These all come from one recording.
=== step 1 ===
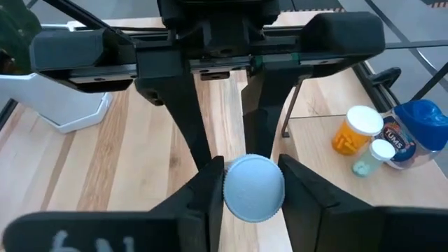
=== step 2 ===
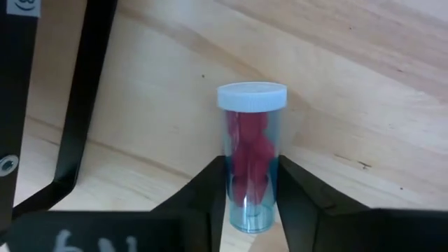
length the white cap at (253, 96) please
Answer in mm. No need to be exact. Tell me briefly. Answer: Probably 27 millimetres.
